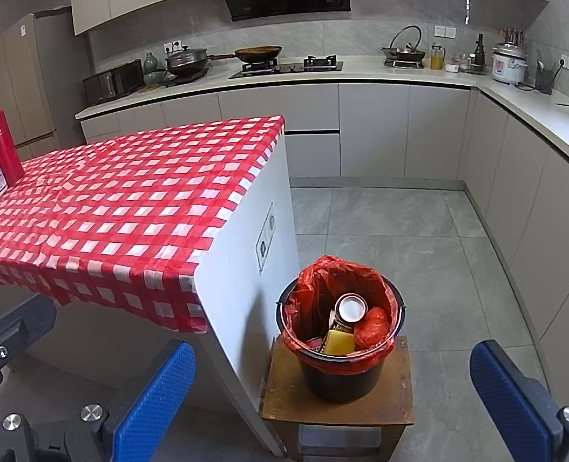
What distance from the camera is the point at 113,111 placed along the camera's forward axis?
2213mm

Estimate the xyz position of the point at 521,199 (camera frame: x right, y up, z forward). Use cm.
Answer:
(106.7, 15.9, 123.1)

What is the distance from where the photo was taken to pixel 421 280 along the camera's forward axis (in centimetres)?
152.1

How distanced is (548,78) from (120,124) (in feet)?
10.050

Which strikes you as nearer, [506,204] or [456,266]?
[506,204]

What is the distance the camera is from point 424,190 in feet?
7.137

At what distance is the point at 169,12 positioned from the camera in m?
2.175

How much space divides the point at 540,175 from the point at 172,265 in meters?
1.364

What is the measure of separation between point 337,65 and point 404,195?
99.4 cm

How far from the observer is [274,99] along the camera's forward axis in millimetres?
1991

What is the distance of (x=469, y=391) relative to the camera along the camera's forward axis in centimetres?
101.9

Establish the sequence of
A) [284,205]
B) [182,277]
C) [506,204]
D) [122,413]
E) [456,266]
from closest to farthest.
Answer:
[122,413], [182,277], [284,205], [506,204], [456,266]

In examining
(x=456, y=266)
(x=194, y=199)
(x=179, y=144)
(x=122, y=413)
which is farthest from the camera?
(x=456, y=266)

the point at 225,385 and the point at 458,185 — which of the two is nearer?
the point at 225,385

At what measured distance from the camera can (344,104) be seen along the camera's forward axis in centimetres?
193.1

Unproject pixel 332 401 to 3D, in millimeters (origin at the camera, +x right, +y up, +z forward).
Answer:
(101, -389, 683)

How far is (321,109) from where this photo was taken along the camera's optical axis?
1.980 meters

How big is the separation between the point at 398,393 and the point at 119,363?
88.6 centimetres

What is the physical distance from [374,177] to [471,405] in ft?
5.277

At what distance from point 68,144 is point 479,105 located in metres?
3.080

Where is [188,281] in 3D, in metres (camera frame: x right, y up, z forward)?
(-0.134, -0.068, 0.445)

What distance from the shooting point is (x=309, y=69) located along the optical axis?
1950mm

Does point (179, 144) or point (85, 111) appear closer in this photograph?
point (179, 144)
